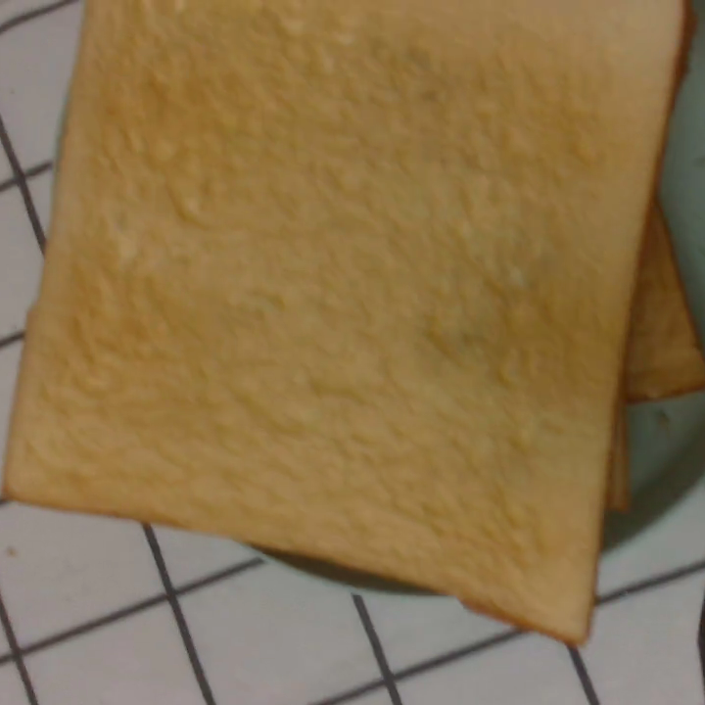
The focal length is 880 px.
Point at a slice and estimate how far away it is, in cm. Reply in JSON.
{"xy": [210, 390], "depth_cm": 18.0}
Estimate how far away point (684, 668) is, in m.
0.225
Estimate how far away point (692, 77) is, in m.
0.225
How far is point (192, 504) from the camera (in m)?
0.178
